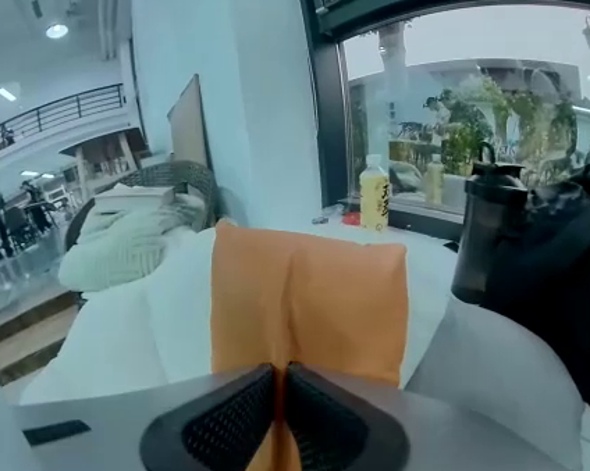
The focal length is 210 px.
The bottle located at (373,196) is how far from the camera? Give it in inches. The bottle located at (373,196) sits about 16.8 inches away.
